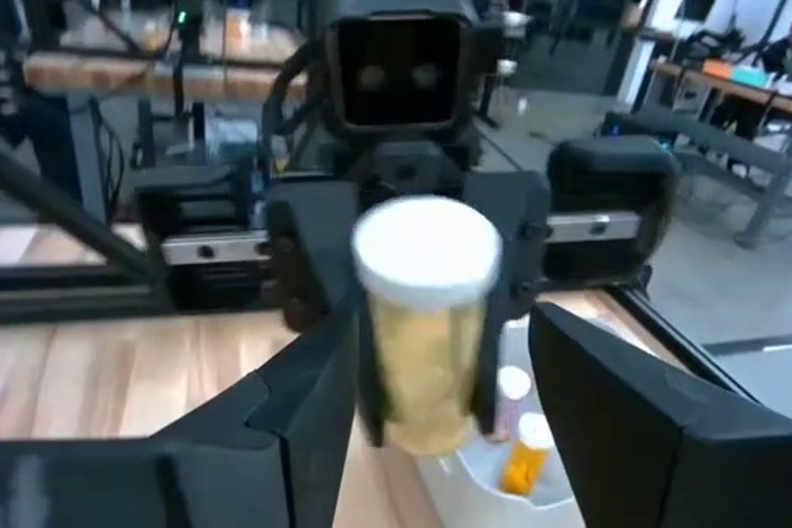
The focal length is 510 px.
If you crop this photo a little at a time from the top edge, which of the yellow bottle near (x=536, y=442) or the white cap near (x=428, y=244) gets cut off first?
The white cap
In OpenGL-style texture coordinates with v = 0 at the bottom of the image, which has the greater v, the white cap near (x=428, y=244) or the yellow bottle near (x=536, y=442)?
The white cap
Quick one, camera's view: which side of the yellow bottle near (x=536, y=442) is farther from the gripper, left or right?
Right
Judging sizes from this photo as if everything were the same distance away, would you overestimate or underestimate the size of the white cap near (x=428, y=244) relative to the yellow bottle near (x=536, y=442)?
Overestimate
